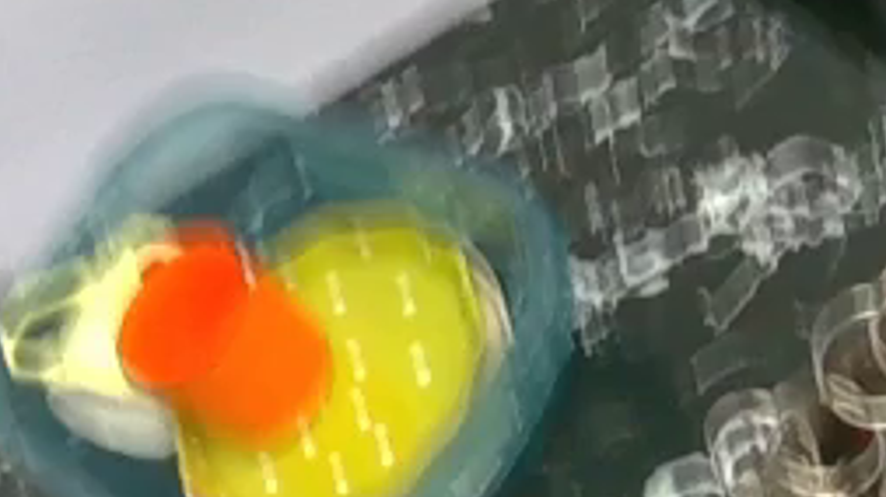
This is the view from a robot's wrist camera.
Operator: If you stood in front of the camera, facing it, which way, left or right, would you turn your head to look straight at the orange cup?
Robot: Right.
Operator: Should a rope on the orange cup be pulled leftwards to centre it in the frame?
Robot: No.
